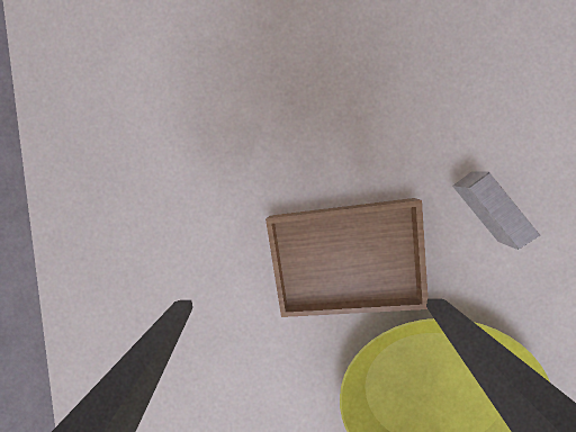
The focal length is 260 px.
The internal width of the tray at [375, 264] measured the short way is 7.6 cm.
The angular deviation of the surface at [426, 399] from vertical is 90 deg.
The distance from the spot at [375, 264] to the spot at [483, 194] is 8.8 cm.
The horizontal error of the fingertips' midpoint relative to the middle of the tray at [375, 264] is 2.6 cm.
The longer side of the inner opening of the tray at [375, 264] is 10.7 cm.
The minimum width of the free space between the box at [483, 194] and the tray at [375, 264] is 2.7 cm.
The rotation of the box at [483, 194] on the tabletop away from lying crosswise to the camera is 49 deg.
